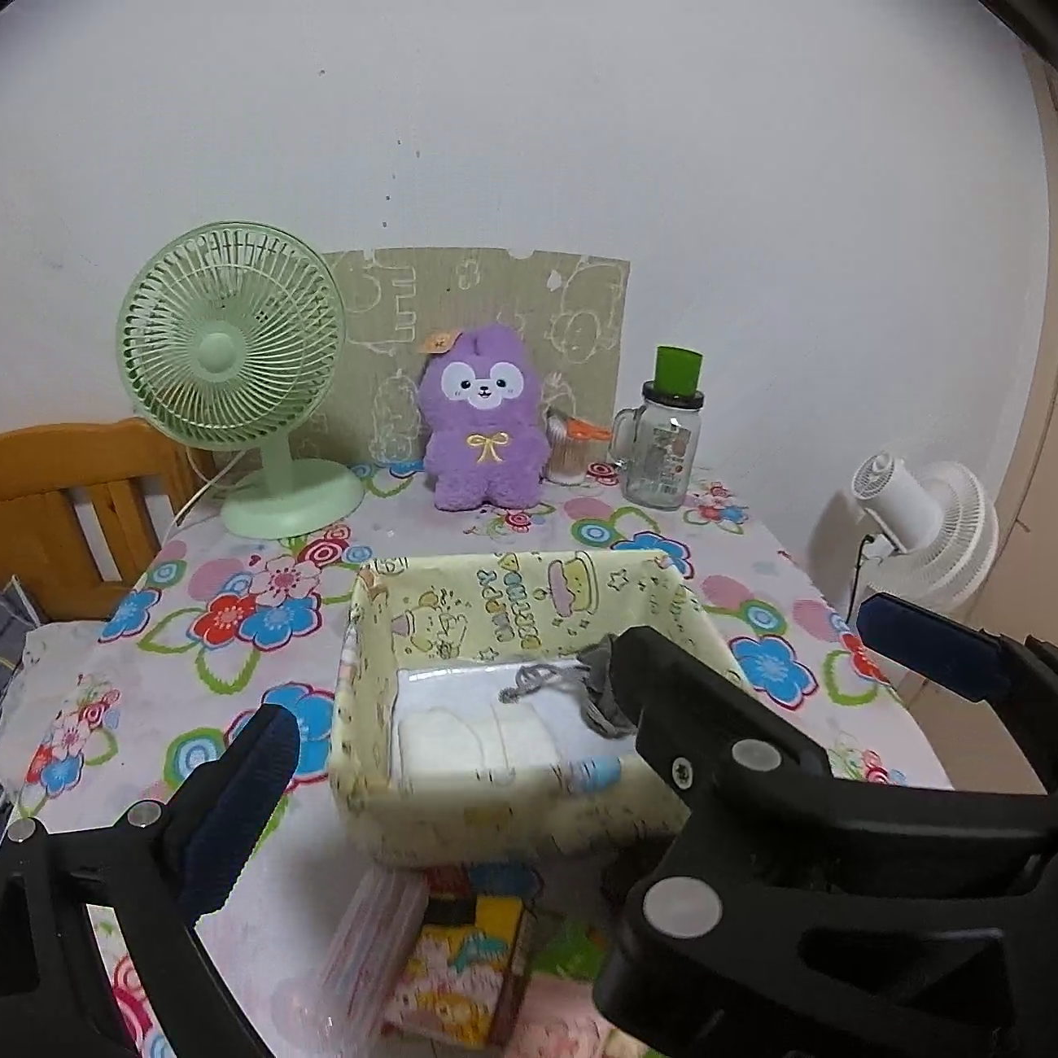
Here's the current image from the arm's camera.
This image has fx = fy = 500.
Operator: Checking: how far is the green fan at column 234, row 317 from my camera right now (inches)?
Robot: 12.9 inches
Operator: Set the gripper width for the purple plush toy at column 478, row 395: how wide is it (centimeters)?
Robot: 12.5 centimeters
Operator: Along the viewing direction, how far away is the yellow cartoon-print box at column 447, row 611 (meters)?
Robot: 0.312 meters
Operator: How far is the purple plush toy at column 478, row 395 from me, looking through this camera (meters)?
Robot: 0.520 meters
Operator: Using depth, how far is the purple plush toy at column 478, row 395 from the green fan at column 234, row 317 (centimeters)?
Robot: 27.2 centimeters
